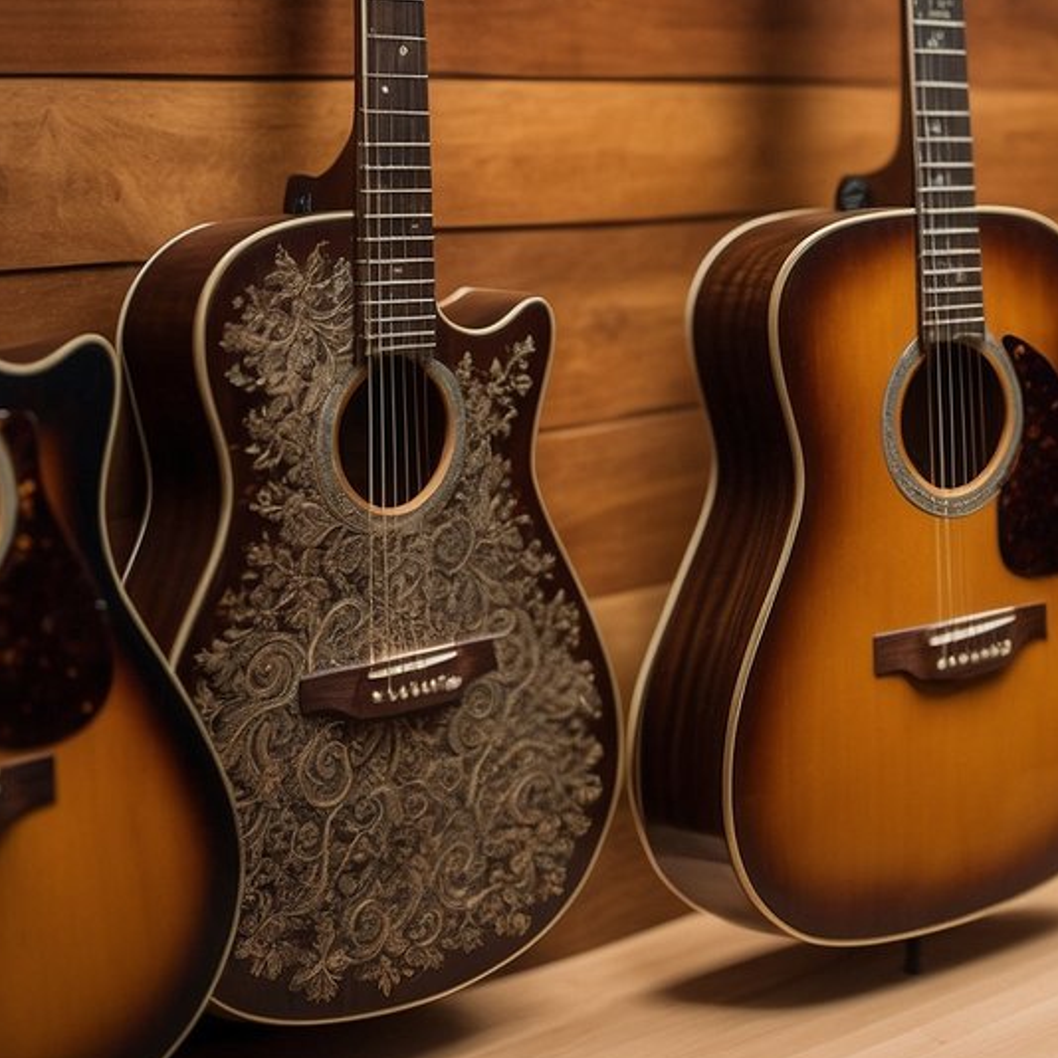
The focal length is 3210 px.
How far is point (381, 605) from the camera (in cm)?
204.4
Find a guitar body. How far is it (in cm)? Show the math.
Pixel: (357, 589)
Endpoints: (270, 220), (444, 993)
Apparent span = √((444 − 270)² + (993 − 220)²) = 792 px
Real span ≈ 50.0 cm
Distance from the camera = focal length × real span / apparent span = 3210 × 50.0 / 792 = 202.7 cm
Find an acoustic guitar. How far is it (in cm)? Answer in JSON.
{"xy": [898, 478], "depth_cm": 225.0}
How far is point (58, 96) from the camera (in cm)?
206.1
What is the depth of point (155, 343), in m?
1.99
